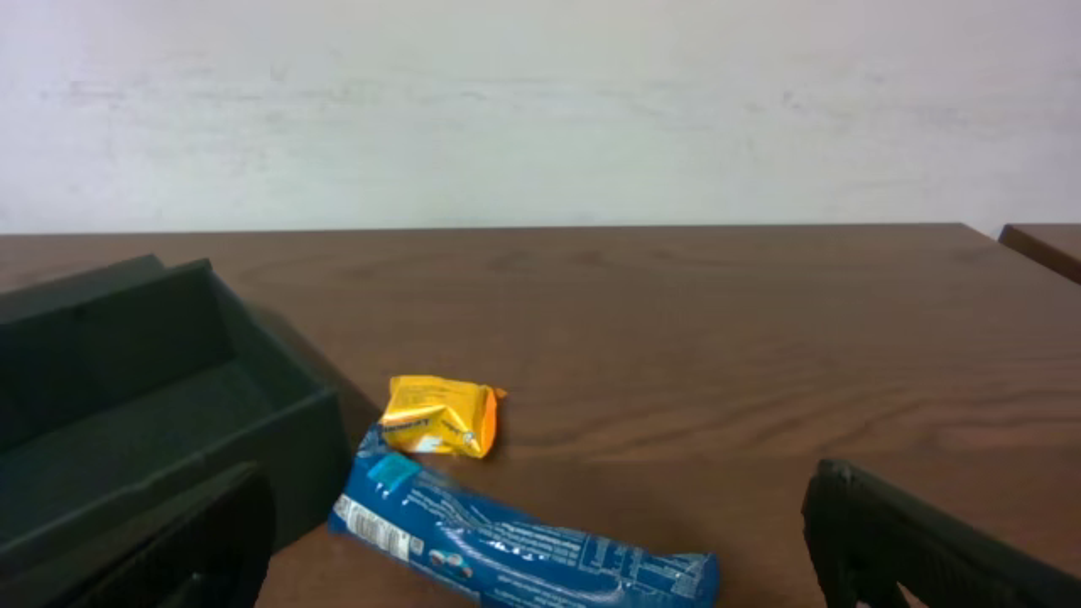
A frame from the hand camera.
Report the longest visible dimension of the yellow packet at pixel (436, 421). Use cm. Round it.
About 6 centimeters.
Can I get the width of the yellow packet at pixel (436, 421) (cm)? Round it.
About 4 centimeters, judging by the image.
